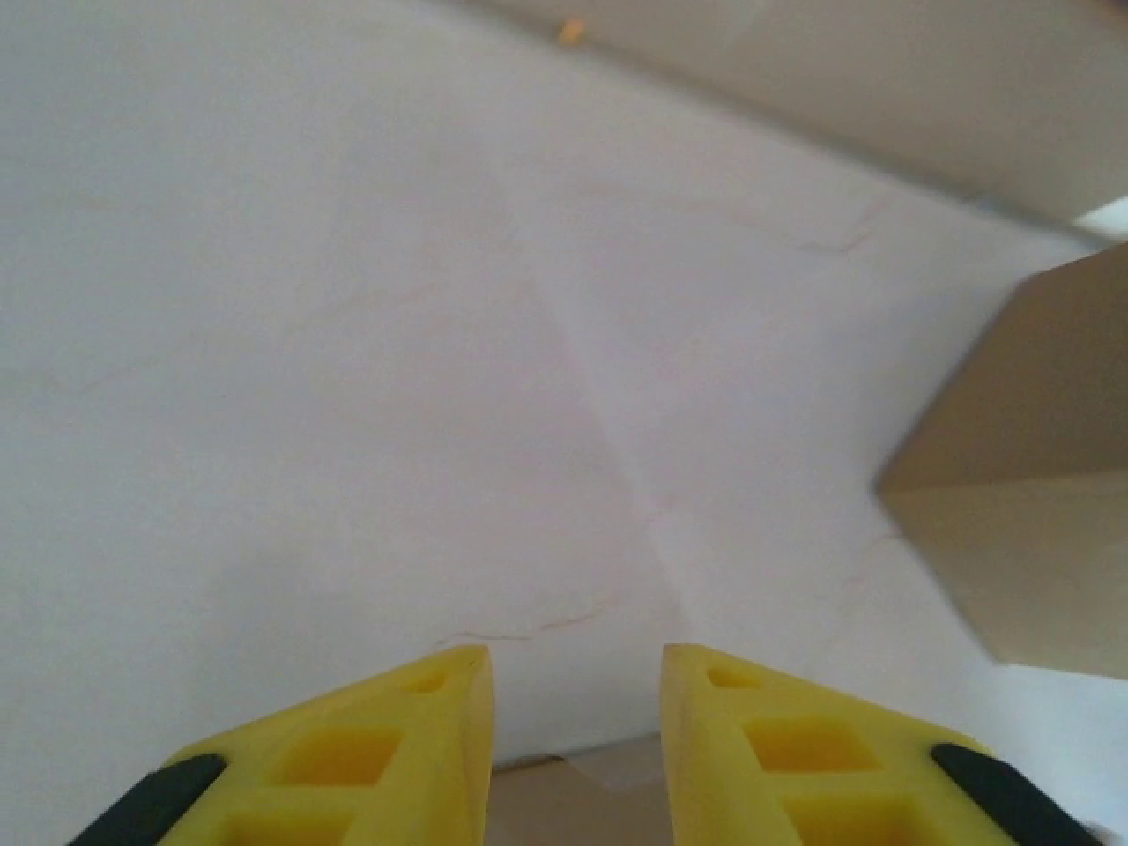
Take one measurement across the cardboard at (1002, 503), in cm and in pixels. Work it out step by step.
True size ≈ 21.7 cm
Opposite edges: (1002, 311), (1002, 660)
Size in the image = 660 - 311 = 349 px
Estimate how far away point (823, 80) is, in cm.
41.0
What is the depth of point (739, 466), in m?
0.355
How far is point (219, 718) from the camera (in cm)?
24.5
